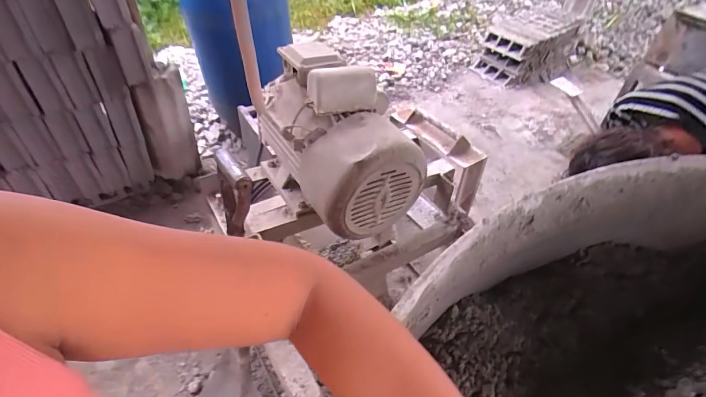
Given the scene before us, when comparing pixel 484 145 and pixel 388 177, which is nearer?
pixel 388 177

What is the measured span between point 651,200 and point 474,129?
1.903 meters

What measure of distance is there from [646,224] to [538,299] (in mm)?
238

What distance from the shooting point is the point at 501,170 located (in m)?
2.224

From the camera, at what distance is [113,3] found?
1386 millimetres

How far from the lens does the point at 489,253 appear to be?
1.756 feet

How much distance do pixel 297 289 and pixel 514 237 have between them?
36.1 centimetres

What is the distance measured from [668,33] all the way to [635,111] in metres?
1.222

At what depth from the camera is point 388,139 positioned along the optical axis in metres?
0.746

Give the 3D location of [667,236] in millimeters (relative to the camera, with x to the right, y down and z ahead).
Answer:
(584, 70, 725)

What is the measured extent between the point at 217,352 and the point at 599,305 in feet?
3.950

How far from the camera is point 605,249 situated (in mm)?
730

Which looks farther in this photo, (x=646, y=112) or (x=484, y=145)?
(x=484, y=145)

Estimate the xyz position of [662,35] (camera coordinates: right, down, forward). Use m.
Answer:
(1.450, -0.766, 1.832)

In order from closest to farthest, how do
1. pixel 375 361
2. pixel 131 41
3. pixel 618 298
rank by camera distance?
pixel 375 361, pixel 618 298, pixel 131 41

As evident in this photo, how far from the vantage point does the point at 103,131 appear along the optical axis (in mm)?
1577

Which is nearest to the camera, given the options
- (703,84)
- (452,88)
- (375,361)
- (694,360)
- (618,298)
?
(375,361)

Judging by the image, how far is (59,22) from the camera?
134.8 cm

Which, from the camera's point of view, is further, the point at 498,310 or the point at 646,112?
the point at 646,112

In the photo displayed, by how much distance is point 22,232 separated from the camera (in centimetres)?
20.0

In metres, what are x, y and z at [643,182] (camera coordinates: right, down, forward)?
(0.451, -0.025, 0.607)

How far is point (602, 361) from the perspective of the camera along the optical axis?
58.9 cm

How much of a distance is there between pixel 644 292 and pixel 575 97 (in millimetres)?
1916
